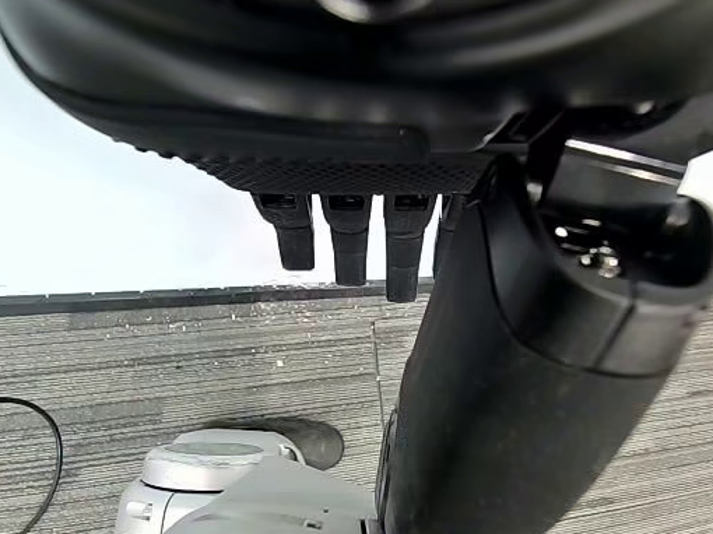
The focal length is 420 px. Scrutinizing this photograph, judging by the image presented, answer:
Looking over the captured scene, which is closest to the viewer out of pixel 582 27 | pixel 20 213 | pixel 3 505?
pixel 582 27

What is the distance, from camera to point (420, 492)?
8.8 cm

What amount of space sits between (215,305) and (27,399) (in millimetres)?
238

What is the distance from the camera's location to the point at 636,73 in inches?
1.83

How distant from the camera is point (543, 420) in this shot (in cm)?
6.1

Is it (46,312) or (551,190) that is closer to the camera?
(551,190)

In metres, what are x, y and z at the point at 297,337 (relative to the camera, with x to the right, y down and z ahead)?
(-0.082, 0.098, 0.590)

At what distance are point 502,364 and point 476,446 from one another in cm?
1.9

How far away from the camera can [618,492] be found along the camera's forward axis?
2.015 ft

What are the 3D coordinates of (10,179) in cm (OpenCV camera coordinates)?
(-30.2, -7.7, 38.8)

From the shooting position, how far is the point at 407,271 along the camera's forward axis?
15.6 cm

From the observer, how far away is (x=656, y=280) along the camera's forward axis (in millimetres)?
52

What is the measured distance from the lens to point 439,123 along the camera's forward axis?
5.4cm

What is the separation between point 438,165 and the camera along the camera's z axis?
70mm

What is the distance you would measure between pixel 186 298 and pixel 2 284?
20.6cm

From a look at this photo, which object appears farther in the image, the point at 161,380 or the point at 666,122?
the point at 161,380

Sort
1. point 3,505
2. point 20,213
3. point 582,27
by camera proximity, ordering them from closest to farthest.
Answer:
1. point 582,27
2. point 20,213
3. point 3,505

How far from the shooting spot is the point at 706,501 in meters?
0.631

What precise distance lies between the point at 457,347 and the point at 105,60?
0.199ft

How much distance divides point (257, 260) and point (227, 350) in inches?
5.15

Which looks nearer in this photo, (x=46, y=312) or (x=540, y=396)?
(x=540, y=396)

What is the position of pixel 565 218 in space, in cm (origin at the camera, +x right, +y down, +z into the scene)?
(3.0, -0.7, 5.8)

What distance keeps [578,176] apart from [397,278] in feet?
0.353
